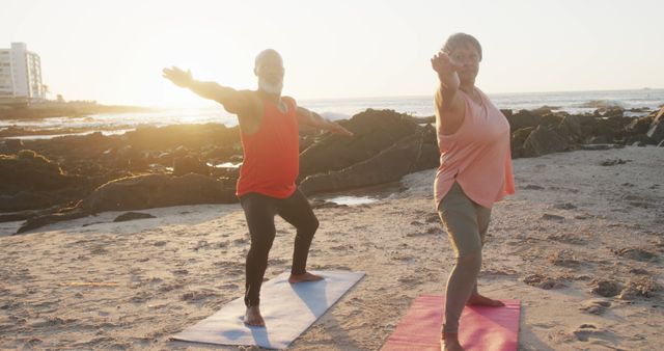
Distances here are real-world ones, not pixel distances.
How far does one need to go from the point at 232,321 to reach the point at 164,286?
57.3 inches

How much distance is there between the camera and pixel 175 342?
4.63m

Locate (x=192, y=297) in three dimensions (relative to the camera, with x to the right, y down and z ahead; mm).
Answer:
(-1293, 1130, 5758)

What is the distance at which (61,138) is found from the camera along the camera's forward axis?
99.6ft

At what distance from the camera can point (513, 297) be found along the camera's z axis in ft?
17.6

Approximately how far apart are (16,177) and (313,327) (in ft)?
42.4

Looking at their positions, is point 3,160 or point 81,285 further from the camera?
point 3,160

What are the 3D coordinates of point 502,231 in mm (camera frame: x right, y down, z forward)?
(2196, 714, 7992)

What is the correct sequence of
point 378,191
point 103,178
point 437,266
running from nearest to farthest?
point 437,266 < point 378,191 < point 103,178

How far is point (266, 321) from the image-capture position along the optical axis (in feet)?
16.4

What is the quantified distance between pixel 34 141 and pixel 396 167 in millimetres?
21059

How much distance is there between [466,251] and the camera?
3.82m

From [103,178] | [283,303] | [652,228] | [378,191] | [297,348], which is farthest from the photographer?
[103,178]

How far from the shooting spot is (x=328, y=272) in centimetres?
638

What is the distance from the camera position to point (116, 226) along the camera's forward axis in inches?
391

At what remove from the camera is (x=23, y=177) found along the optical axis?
50.3ft

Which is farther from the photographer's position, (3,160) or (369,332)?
(3,160)

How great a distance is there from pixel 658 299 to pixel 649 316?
484mm

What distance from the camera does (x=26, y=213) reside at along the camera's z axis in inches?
497

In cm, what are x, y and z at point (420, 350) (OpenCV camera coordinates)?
(60, 118, 419)

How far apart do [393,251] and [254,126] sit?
3018mm

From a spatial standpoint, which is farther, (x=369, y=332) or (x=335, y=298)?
(x=335, y=298)

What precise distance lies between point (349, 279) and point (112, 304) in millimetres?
2202
